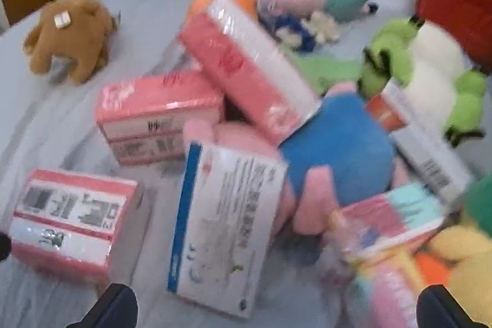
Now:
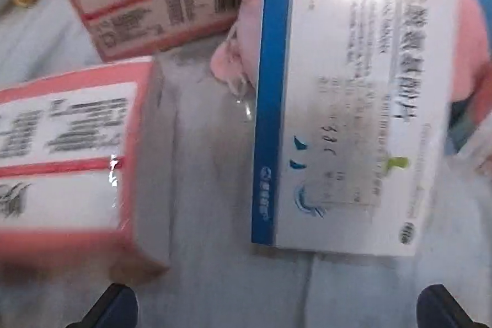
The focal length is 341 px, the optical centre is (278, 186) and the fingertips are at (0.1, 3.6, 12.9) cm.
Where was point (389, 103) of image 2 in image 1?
[235, 237]
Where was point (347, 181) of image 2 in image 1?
[212, 271]
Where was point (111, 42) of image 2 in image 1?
[123, 155]
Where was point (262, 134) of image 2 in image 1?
[176, 239]
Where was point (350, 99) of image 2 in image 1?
[216, 232]
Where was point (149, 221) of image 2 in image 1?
[121, 266]
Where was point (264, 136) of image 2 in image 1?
[176, 241]
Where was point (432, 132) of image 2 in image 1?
[256, 256]
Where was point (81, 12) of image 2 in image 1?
[106, 137]
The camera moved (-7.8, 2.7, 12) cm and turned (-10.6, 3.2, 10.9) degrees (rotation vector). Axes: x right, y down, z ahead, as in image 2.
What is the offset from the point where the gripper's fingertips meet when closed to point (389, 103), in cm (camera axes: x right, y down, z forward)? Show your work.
In image 1: (235, 237)
Lens distortion: small
Corrected for the turn = (235, 237) rotated by (10.6, -3.2, -10.9) degrees = (221, 183)
Parallax in x = 221 − 389 = -168 px
Pixels from centre = 221 − 278 = -57 px
Depth = (focal length × move right − pixels from centre × move ahead) / parallax = (341 × (-7.8) − (-57) × 12) / (-168) = (-2659.8 − (-684)) / (-168) = -1975.8 / (-168) = 11.8 cm
Right of the camera ≈ 4.1 cm
Down from the camera ≈ -3.1 cm
From the fingertips = (right, down, depth) − fingertips = (4.1, -3.1, 11.8) − (0.1, 3.6, 12.9) = (4.0, -6.7, -1.1) cm
Between the fingers? no
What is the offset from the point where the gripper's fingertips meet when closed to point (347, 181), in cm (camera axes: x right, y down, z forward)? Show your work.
In image 1: (212, 271)
Lens distortion: small
Corrected for the turn = (212, 271) rotated by (10.6, -3.2, -10.9) degrees = (206, 220)
Parallax in x = 206 − 347 = -141 px
Pixels from centre = 206 − 278 = -72 px
Depth = (focal length × move right − pixels from centre × move ahead) / parallax = (341 × (-7.8) − (-72) × 12) / (-141) = (-2659.8 − (-864)) / (-141) = -1795.8 / (-141) = 12.7 cm
Right of the camera = (x − centre x) × depth / focal length = (347 − 278) × 12.7 / 341 = 2.6 cm
Down from the camera = (y − centre y) × depth / focal length = (181 − 186) × 12.7 / 341 = -0.2 cm
From the fingertips = (right, down, depth) − fingertips = (2.6, -0.2, 12.7) − (0.1, 3.6, 12.9) = (2.5, -3.8, -0.2) cm
Between the fingers? no
